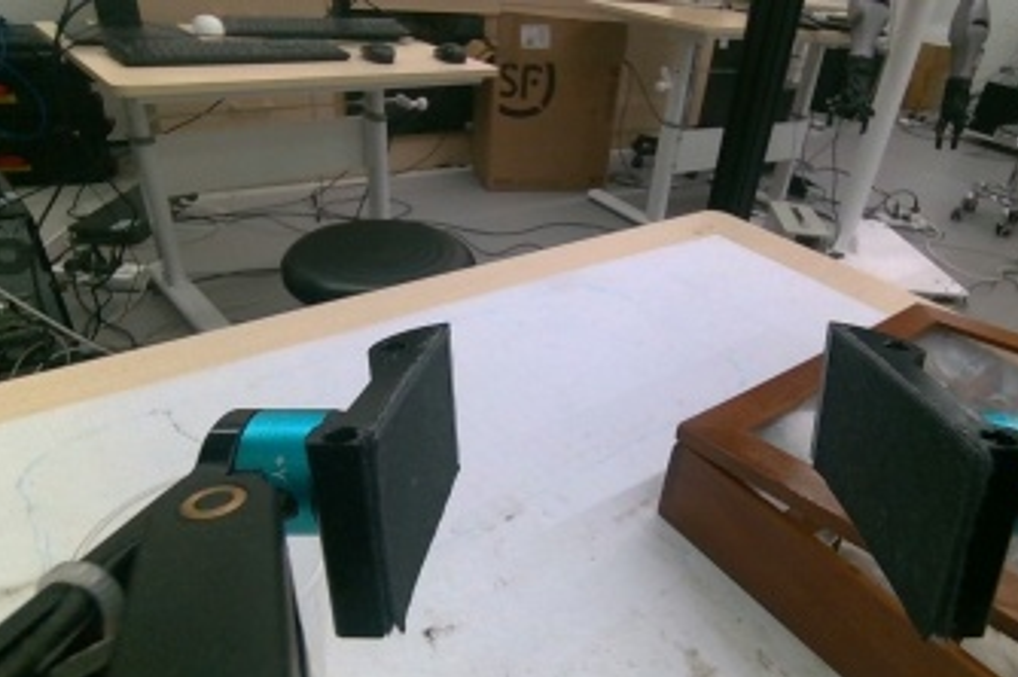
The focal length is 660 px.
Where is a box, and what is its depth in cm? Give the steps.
Location: (544, 108)
Edges: (480, 97), (613, 112)
Size in pixels = sqrt((613 - 480)**2 + (112 - 97)**2) = 134 px
Actual size ~ 52.8 cm
Distance = focal length * actual size / size in pixels = 660 * 52.8 / 134 = 260.1 cm
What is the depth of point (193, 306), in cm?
158.3
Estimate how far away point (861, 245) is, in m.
2.465
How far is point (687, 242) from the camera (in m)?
0.694
